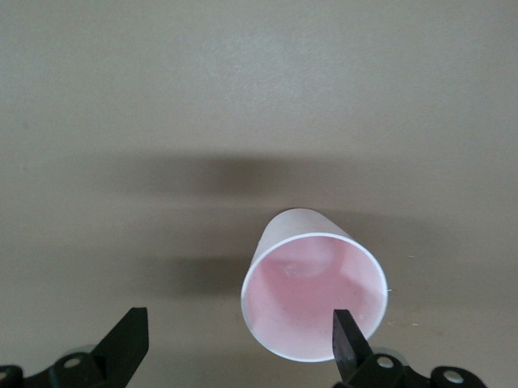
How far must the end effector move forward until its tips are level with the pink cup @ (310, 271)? 7.9 centimeters
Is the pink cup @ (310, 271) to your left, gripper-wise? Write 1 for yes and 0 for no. 0
